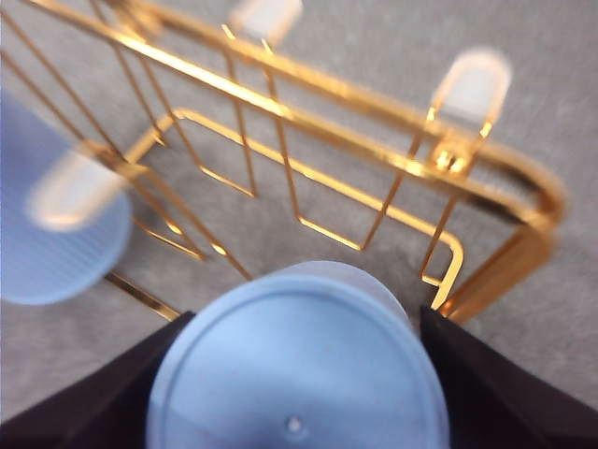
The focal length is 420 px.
the spot at column 22, row 370 z distance from camera = 24.3 centimeters
camera depth of the spot at column 175, row 176 = 29.3 centimeters
the spot at column 305, row 334 depth estimate = 8.1 centimeters
further back: the spot at column 137, row 384 or the spot at column 136, row 291 = The spot at column 136, row 291
the spot at column 572, row 245 camera distance = 25.7 centimeters
the spot at column 24, row 183 depth value = 16.9 centimeters
dist the spot at column 137, row 384 to the spot at column 136, row 291 = 19.5 centimeters
